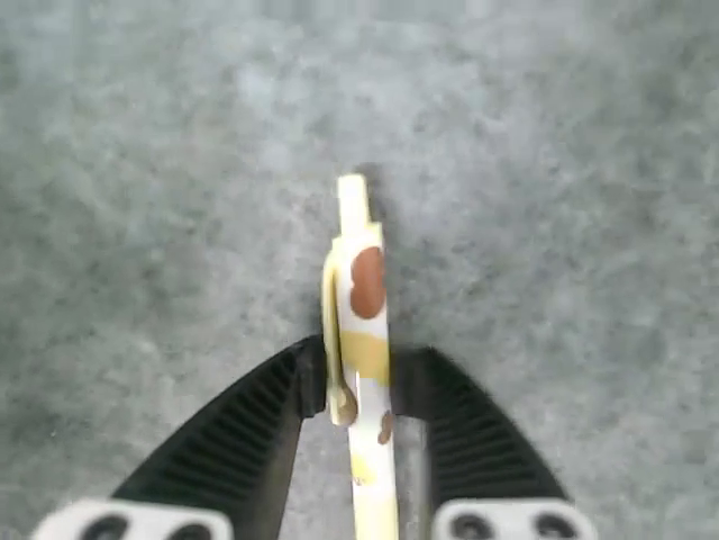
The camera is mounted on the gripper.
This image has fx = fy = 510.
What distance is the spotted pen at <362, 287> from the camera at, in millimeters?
I'd estimate 112 millimeters.
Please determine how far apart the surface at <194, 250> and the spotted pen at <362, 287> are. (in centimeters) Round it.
Around 4 centimeters.
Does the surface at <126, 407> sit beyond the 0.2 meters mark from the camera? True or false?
false
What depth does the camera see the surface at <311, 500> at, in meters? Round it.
Looks like 0.14 meters.
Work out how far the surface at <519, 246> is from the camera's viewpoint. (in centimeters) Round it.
About 12 centimeters from the camera.
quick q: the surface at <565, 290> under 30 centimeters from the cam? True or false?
true
